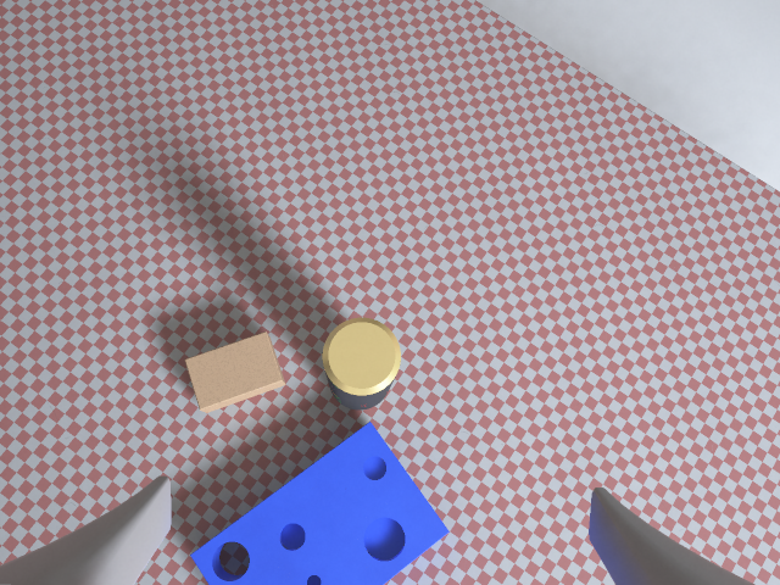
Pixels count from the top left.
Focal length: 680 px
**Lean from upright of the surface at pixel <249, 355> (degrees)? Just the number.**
90

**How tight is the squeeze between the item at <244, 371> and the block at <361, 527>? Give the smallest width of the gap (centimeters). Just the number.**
6.8

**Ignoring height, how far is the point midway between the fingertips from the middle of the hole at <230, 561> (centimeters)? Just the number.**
11.5

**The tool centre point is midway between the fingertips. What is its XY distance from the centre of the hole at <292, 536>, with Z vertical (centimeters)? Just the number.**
6.8

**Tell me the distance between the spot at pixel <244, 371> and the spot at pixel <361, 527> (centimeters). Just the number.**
15.4

